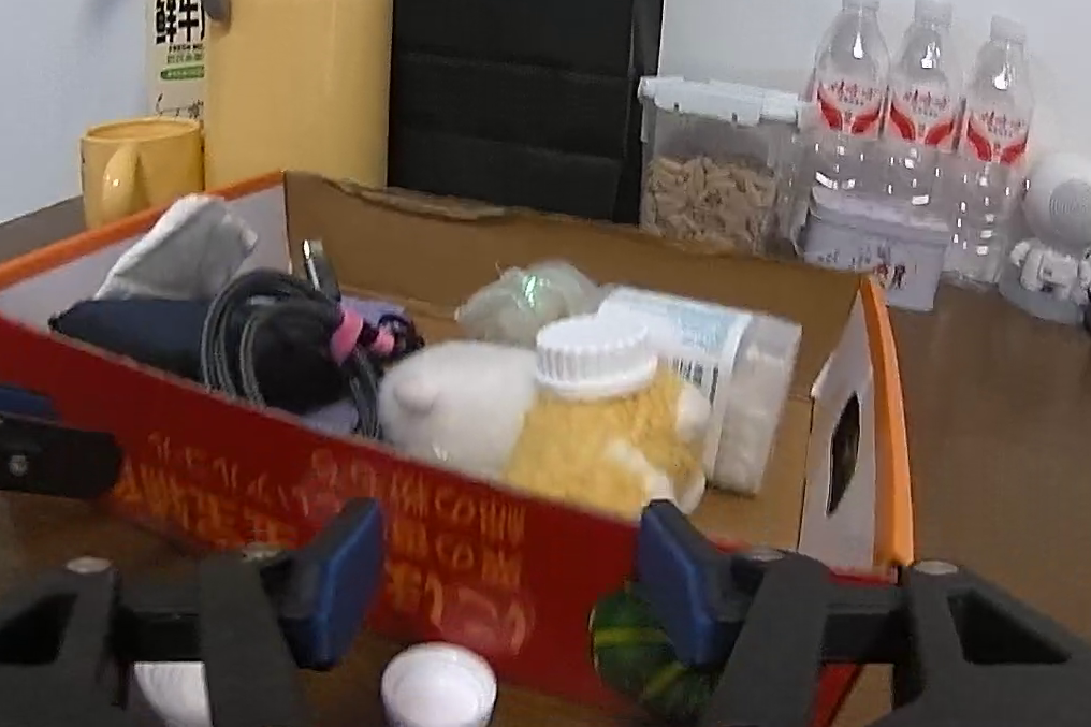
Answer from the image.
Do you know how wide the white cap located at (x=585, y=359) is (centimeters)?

3.9 cm

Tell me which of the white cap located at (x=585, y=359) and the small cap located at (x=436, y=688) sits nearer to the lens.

the small cap

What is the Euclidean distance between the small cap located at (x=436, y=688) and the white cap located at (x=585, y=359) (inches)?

4.3 in

